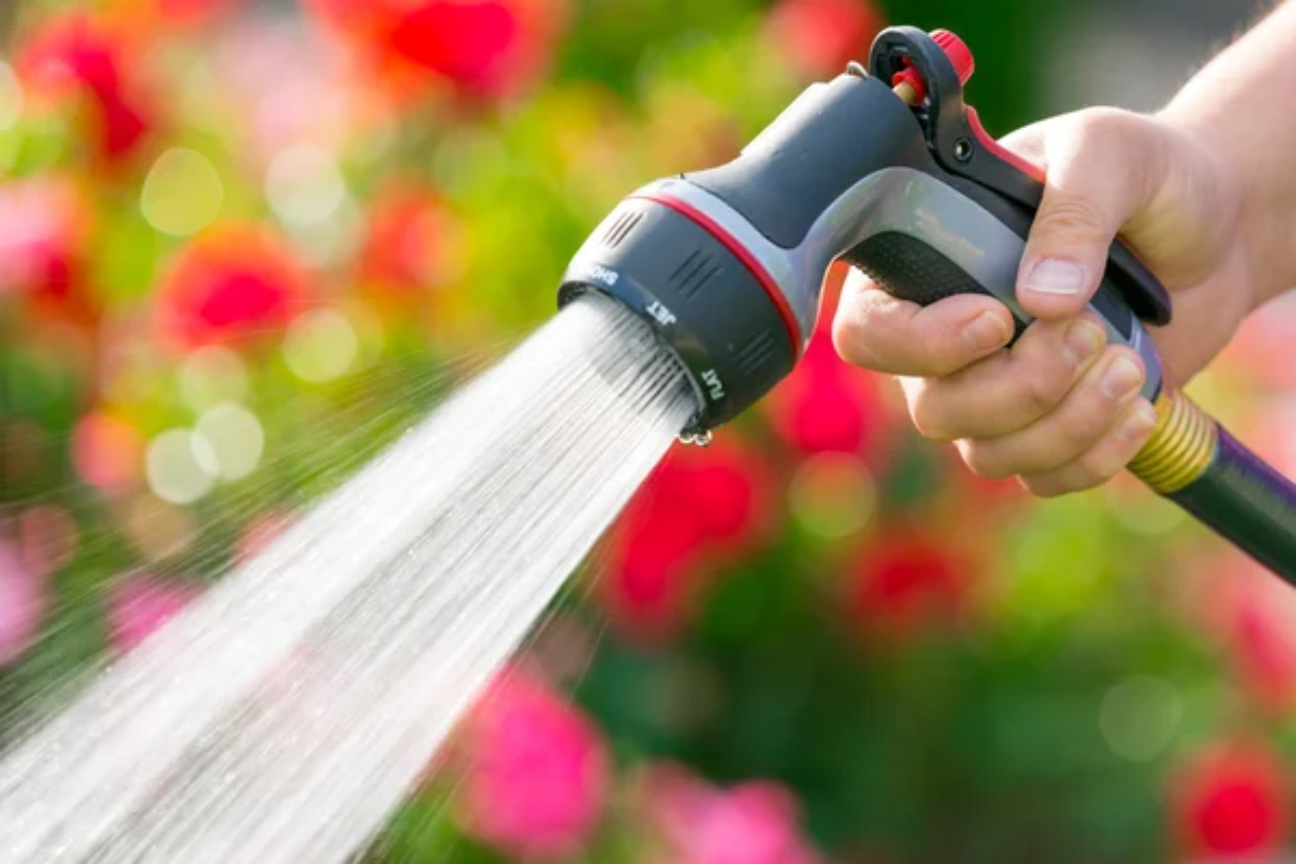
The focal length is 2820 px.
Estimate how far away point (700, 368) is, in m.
0.73
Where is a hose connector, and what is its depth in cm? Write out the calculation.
Location: (1176, 446)
Edge pixels: (1158, 491), (1193, 402)
Size in the image = √((1193 − 1158)² + (491 − 402)²) = 96 px
Actual size ≈ 2.8 cm
Depth = focal length × actual size ÷ size in the image = 2820 × 2.8 ÷ 96 = 82.2 cm
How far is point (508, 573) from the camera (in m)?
0.72
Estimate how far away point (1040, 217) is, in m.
0.80
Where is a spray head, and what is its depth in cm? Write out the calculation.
Location: (754, 238)
Edge pixels: (655, 333), (940, 52)
Size in the image = √((940 − 655)² + (333 − 52)²) = 400 px
Actual size ≈ 10.4 cm
Depth = focal length × actual size ÷ size in the image = 2820 × 10.4 ÷ 400 = 73.3 cm
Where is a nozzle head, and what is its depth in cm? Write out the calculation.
Location: (690, 303)
Edge pixels: (605, 219), (772, 385)
Size in the image = √((772 − 605)² + (385 − 219)²) = 235 px
Actual size ≈ 6.0 cm
Depth = focal length × actual size ÷ size in the image = 2820 × 6.0 ÷ 235 = 72.0 cm
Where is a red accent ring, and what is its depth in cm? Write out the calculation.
Location: (739, 255)
Edge pixels: (636, 193), (800, 327)
Size in the image = √((800 − 636)² + (327 − 193)²) = 212 px
Actual size ≈ 5.5 cm
Depth = focal length × actual size ÷ size in the image = 2820 × 5.5 ÷ 212 = 73.2 cm
